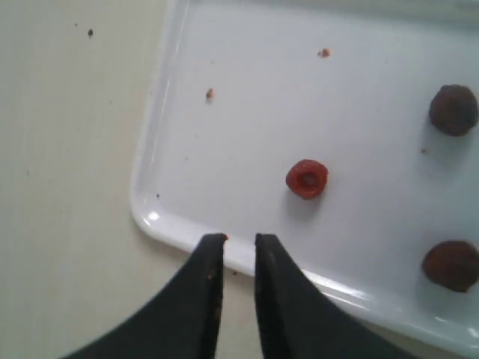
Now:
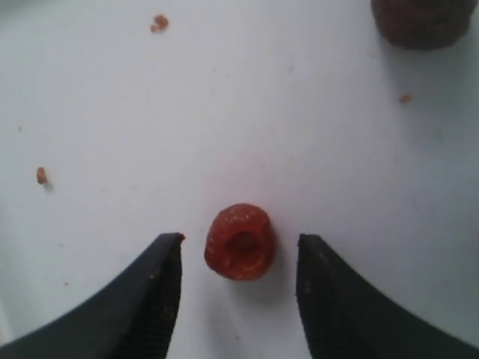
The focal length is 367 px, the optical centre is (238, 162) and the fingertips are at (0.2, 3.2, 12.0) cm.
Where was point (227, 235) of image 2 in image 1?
[302, 171]
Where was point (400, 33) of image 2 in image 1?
[437, 119]
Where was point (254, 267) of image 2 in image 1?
[308, 193]
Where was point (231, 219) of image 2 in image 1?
[309, 164]
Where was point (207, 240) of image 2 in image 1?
[290, 168]
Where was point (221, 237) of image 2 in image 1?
[299, 170]
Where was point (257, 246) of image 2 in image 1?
[314, 184]
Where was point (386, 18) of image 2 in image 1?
[434, 109]
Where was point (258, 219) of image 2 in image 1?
[323, 171]
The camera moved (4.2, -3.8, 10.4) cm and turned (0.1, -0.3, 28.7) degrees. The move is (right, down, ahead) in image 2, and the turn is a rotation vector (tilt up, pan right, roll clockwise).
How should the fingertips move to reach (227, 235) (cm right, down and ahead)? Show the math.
Same point in image 1: (302, 171)
Lens distortion: small
Without the rotation = (302, 171) rotated by (-0.1, 0.3, -28.7) degrees = (301, 139)
Disparity in y = 139 - 235 = -96 px
Pixels from centre = 139 - 162 = -23 px
Depth = (focal length · move down - pixels from centre · move ahead) / disparity = (367 · (-3.8) - (-23) · 10.4) / (-96) = (-1394.6 - (-239.2)) / (-96) = -1155.4 / (-96) = 12.0 cm
Right of the camera = (x - centre x) · depth / focal length = (227 - 238) · 12.0 / 367 = -0.4 cm
Down from the camera = (y - centre y) · depth / focal length = (235 - 162) · 12.0 / 367 = 2.4 cm
From the fingertips = (right, down, depth) - fingertips = (-0.4, 2.4, 12.0) - (0.2, 3.2, 12.0) = (-0.6, -0.8, 0.0) cm
Is that point where the fingertips would close? yes
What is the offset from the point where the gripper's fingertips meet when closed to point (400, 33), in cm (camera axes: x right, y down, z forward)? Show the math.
Same point in image 1: (437, 119)
Lens distortion: small
Without the rotation = (437, 119) rotated by (-0.1, 0.3, -28.7) degrees = (394, 29)
Disparity in x = 394 - 400 = -6 px, too small to triangulate
Depth by eye ≈ 10.1 cm
Right of the camera = (x - centre x) · depth / focal length = (400 - 238) · 10.1 / 367 = 4.5 cm
Down from the camera = (y - centre y) · depth / focal length = (33 - 162) · 10.1 / 367 = -3.6 cm
From the fingertips = (right, down, depth) - fingertips = (4.5, -3.6, 10.1) - (0.2, 3.2, 12.0) = (4.3, -6.8, -1.9) cm
Is that point where the fingertips would close? no
